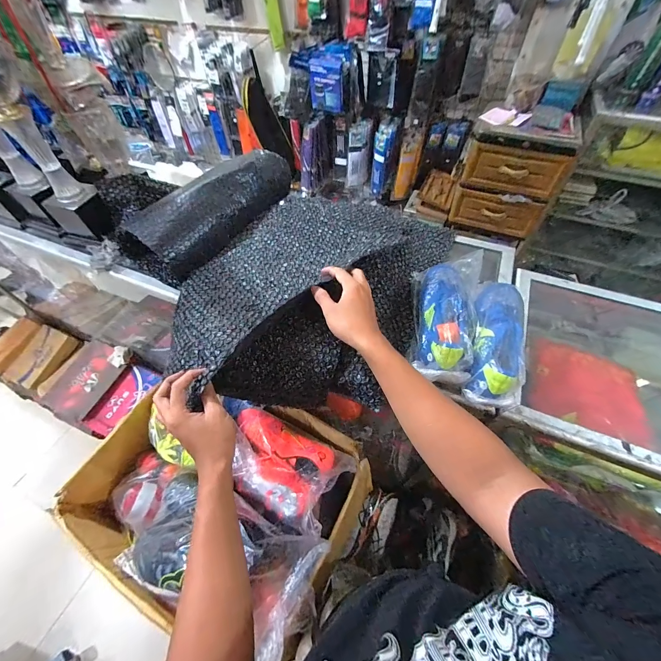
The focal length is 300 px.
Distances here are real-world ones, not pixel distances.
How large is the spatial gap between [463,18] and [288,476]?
2.041m

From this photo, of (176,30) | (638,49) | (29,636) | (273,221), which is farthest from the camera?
(176,30)

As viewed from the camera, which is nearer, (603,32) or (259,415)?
(259,415)

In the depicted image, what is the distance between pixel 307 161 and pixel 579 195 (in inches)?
61.08

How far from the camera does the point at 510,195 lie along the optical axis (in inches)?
59.44

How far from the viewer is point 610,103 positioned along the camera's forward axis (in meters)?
1.310

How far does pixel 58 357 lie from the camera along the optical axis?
1468 millimetres

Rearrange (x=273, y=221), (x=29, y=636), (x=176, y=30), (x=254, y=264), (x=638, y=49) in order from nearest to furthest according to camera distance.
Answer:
(x=254, y=264) < (x=273, y=221) < (x=638, y=49) < (x=29, y=636) < (x=176, y=30)

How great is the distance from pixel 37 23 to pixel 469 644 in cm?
106.7

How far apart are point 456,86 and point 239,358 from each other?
6.060 feet

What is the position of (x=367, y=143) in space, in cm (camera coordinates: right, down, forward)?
(22.9, -116.9, 188.3)

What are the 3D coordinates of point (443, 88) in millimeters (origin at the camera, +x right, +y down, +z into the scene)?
(593, -1267, 1571)

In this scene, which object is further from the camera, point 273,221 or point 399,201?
point 399,201

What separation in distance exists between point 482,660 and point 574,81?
6.711ft

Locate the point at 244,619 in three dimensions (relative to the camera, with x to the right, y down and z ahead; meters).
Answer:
(-0.099, 0.332, 0.351)

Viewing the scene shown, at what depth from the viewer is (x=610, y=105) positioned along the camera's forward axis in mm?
1306

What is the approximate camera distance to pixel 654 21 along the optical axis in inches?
47.29

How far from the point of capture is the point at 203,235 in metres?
0.636

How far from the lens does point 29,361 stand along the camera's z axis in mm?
1464

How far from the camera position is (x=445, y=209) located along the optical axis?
1.684m

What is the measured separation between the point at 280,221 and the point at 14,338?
1672 mm

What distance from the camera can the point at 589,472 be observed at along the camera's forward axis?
23.01 inches
